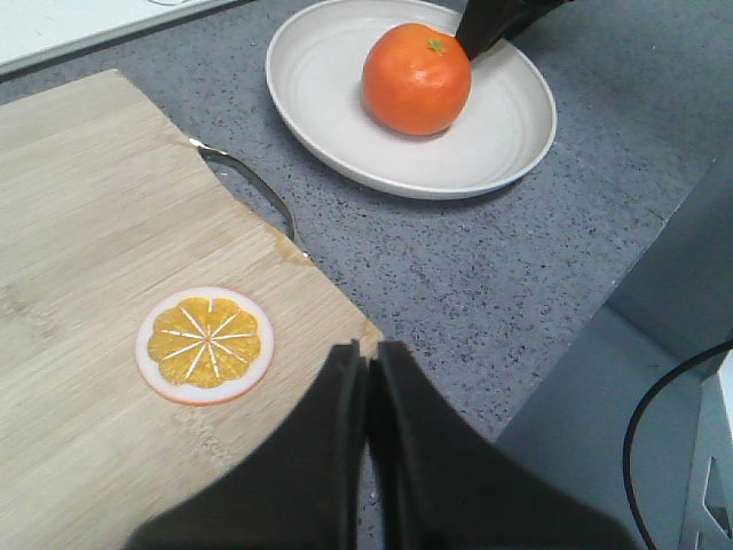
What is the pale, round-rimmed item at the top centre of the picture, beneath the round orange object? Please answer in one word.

Plate

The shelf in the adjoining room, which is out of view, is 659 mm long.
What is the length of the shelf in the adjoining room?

The shelf in the adjoining room is 659 mm long.

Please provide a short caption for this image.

A robotic workspace with imitation fruit on a speckled countertop.

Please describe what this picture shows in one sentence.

A wooden board bearing a flat disc with a citrus-slice design lies on a speckled grey surface, near a pale dish holding a round orange object that a dark gripper is reaching toward.

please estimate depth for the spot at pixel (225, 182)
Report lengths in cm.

33.3

